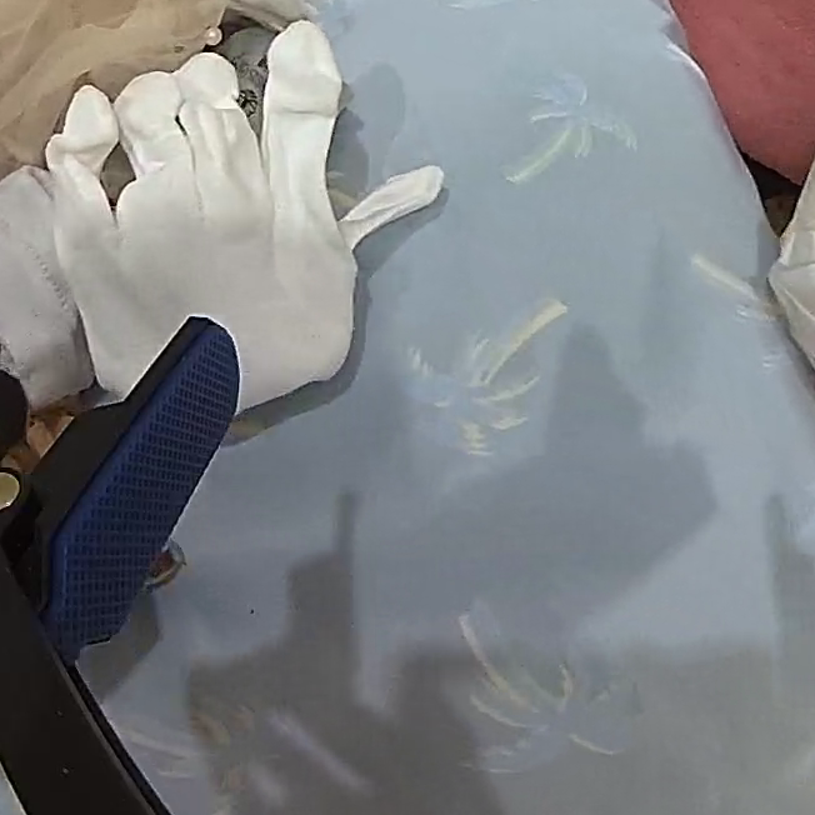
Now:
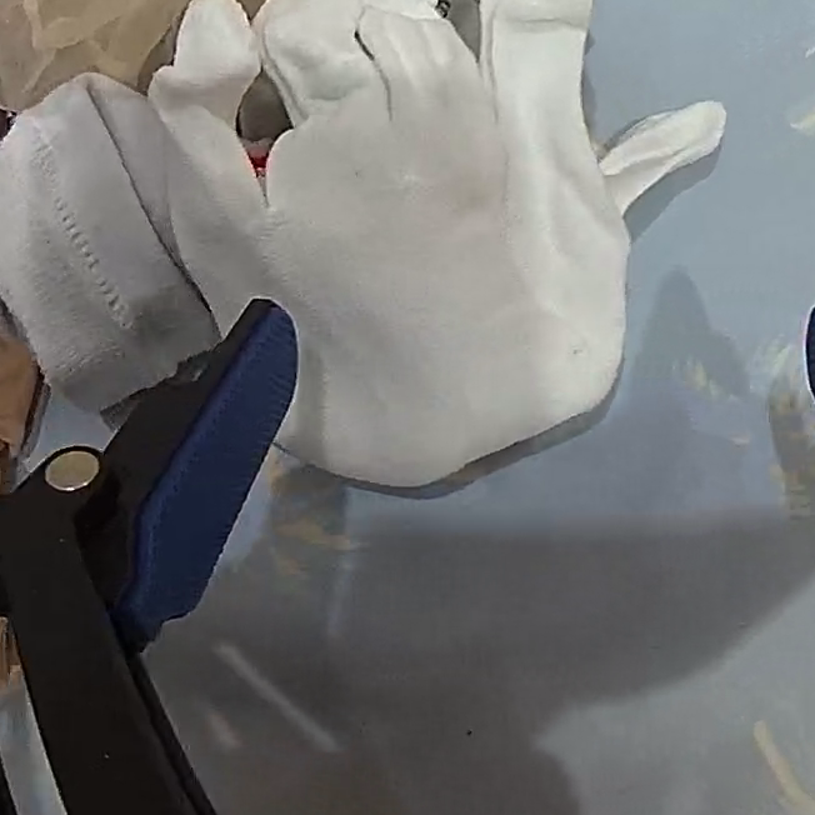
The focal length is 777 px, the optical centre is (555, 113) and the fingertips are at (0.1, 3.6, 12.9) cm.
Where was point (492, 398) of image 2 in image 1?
[253, 366]
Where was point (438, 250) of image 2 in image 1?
[224, 264]
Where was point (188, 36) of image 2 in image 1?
[72, 116]
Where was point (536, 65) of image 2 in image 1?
[297, 142]
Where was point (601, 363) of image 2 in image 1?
[332, 345]
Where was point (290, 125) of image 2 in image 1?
[134, 178]
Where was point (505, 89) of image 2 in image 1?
[274, 158]
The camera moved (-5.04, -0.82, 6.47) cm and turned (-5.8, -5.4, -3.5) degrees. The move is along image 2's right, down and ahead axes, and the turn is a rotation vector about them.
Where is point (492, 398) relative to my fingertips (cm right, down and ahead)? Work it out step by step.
Match in image 1: (253, 366)
Lens distortion: too large to triangulate
Depth ≈ 12.7 cm
Right of the camera ≈ -1.1 cm
Down from the camera ≈ 4.9 cm
From the fingertips = (right, down, depth) - fingertips = (-1.1, 4.9, 12.7) - (0.1, 3.6, 12.9) = (-1.2, 1.3, -0.2) cm
Would the fingertips close on that exact spot? maybe
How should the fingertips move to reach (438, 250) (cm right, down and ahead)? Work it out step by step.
Match in image 1: (224, 264)
Lens distortion: too large to triangulate
Depth ≈ 12.7 cm
Right of the camera = (x - centre x) * depth / focal length = (438 - 555) * 12.7 / 777 = -1.9 cm
Down from the camera = (y - centre y) * depth / focal length = (250 - 113) * 12.7 / 777 = 2.2 cm
From the fingertips = (right, down, depth) - fingertips = (-1.9, 2.2, 12.7) - (0.1, 3.6, 12.9) = (-2.0, -1.4, -0.2) cm
Would the fingertips close on that exact spot? maybe
